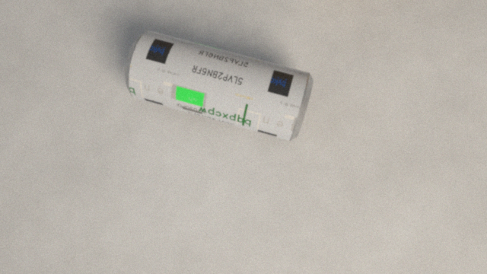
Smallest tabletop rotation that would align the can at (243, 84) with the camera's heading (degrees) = 70°
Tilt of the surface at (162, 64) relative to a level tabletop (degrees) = 10°
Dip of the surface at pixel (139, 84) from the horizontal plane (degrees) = 52°
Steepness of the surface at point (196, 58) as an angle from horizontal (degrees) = 14°
